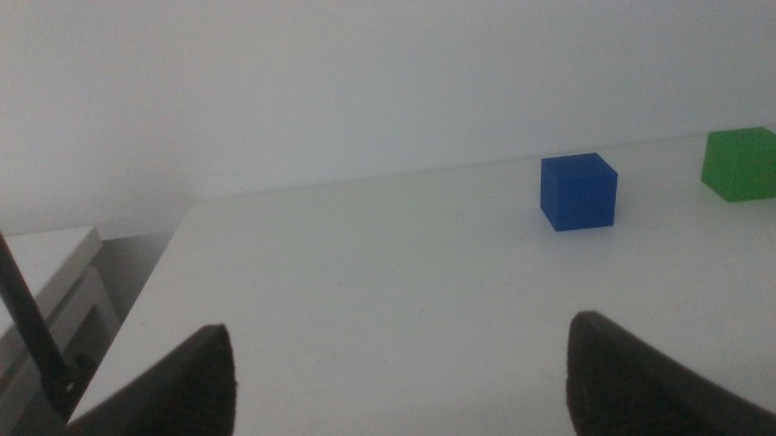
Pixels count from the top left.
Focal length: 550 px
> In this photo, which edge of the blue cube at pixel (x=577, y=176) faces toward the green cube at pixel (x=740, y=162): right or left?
Right.
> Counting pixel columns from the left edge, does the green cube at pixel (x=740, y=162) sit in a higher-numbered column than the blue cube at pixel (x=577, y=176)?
Yes.
